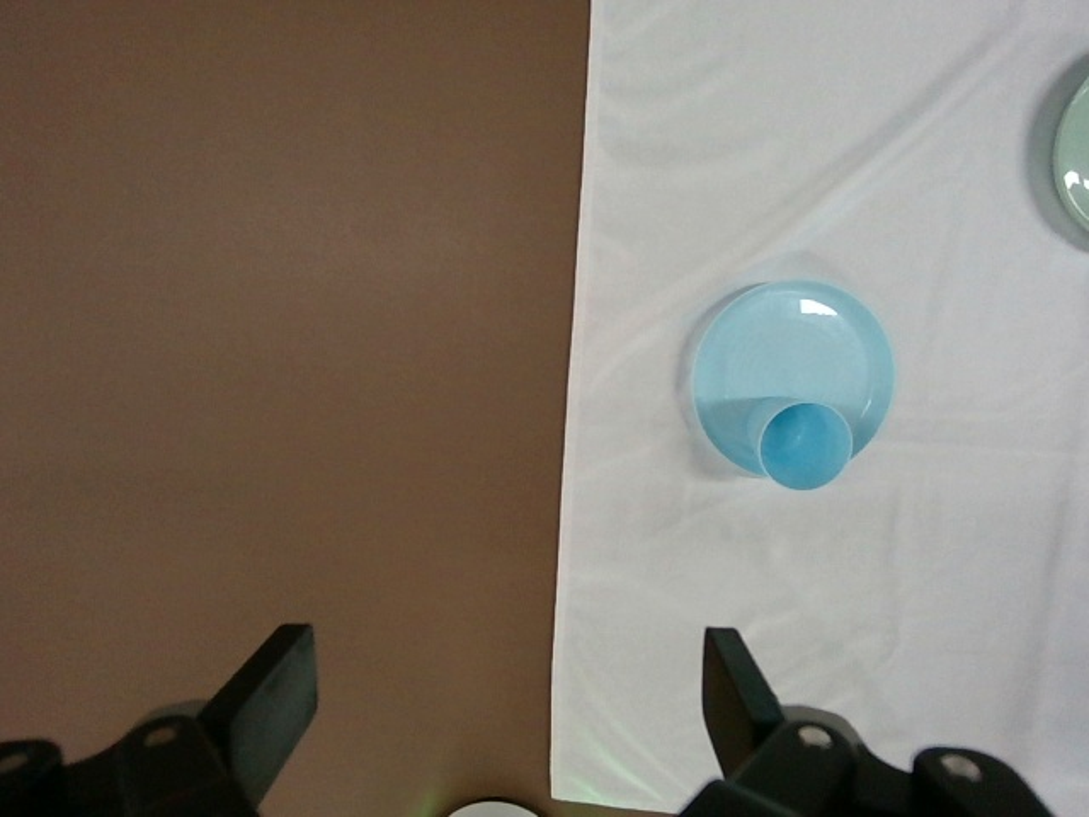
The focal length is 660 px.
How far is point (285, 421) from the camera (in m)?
0.64
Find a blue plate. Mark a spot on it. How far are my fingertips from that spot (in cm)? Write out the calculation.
Where the fingertips would meet: pixel (508, 665), depth ≈ 16.4 cm
Blue plate: pixel (800, 348), depth ≈ 61.3 cm
Ahead = object depth - fingertip depth = 61.3 - 16.4 = 44.9 cm
Right of the fingertips ≈ 24.4 cm
Down from the fingertips ≈ -12.5 cm
Straight-line distance = √(ahead² + right² + down²) = √(44.9² + 24.4² + (-12.5)²) = 52.6 cm
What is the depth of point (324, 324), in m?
0.63
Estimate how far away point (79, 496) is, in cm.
66.1
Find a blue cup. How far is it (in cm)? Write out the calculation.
Position in the image: (803, 448)
Opposite edges: (761, 446), (851, 446)
Size in the image = 851 - 761 = 90 px
Actual size ≈ 7.9 cm
Depth = focal length × actual size / size in the image = 660 × 7.9 / 90 = 57.9 cm
